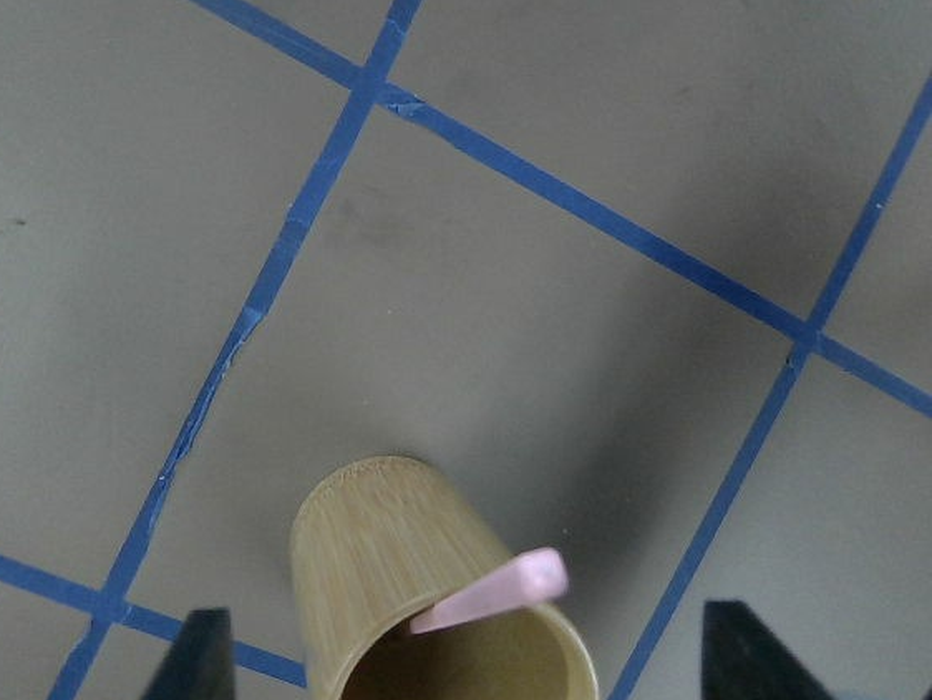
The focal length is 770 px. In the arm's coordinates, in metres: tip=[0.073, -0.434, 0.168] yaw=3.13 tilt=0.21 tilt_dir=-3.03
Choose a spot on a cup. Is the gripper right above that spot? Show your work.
Cup: pixel (385, 536)
Where the gripper would land: (451, 603)
Offset right in the picture ≈ 0.000 m
Offset up in the picture ≈ -0.013 m, ignoring height (the point only appears above the landing spot because of the viewpoint)
Picture right, in the arm's axes = (cos(yaw), sin(yaw)) = (cos(3.13), sin(3.13)) = (-1.000, 0.012)
Picture up, in the arm's axes = (-sin(yaw), cos(yaw)) = (-0.012, -1.000)
Move = offset right · picture right + offset up · picture up = 0.000 · (-1.000, 0.012) + (-0.013) · (-0.012, -1.000) = (0.000, 0.013) m
New position = tip + move = (0.073, -0.434) + (0.000, 0.013) = (0.073, -0.421) m
Distance to move = √(0.000² + 0.013²) = 0.013 m
Lined up (within 0.02 m)? 0.013 < 0.02, so yes
